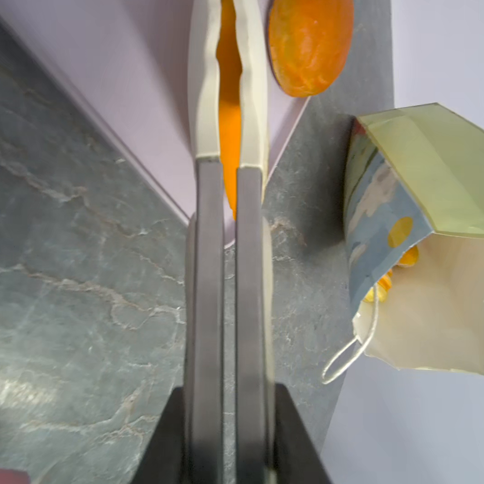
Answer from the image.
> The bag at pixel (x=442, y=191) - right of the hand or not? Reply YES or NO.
YES
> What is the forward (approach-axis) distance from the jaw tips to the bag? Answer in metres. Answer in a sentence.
Moving straight along its axis, the tool tip reaches the level of the bag after 0.197 metres.
